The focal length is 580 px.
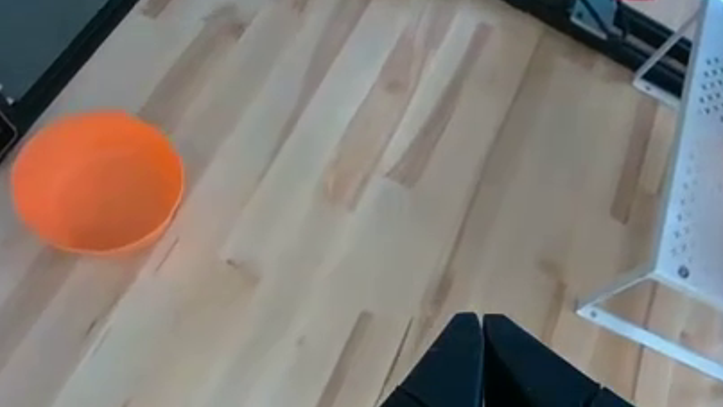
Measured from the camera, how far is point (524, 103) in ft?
2.084

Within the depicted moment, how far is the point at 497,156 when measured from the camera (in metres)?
0.601

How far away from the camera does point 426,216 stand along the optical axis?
0.560m

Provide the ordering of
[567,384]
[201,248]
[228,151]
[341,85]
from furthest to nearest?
[341,85] → [228,151] → [201,248] → [567,384]

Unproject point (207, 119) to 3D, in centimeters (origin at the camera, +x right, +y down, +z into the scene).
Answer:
(-13.8, -7.6, 56.3)

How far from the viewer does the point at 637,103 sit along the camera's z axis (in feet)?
2.185

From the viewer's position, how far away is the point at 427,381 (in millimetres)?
77

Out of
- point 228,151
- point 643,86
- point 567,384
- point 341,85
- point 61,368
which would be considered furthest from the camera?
point 643,86

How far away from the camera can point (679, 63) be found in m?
0.678

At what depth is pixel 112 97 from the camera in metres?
0.555

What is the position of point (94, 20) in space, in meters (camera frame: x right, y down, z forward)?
(-0.242, -0.167, 0.584)

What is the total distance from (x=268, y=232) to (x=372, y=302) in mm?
110

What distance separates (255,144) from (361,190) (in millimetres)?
105

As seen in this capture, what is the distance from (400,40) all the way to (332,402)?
380 millimetres

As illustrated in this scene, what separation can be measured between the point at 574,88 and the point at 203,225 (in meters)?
0.429

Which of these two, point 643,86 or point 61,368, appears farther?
point 643,86

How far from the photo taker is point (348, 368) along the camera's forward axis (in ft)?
1.613

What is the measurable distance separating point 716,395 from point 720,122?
27.0cm

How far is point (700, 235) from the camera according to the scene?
1.447 ft

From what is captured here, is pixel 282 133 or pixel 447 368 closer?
pixel 447 368

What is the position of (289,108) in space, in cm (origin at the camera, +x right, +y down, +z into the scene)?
(-6.6, -9.0, 58.1)

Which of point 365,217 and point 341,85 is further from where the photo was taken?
point 341,85

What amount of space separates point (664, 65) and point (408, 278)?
1.385 feet
